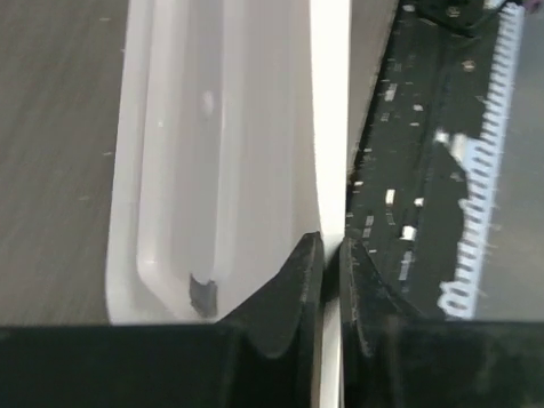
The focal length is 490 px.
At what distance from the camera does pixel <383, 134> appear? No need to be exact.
0.41 m
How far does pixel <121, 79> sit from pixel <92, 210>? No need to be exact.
0.10 m
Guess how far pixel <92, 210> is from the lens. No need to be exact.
0.35 m
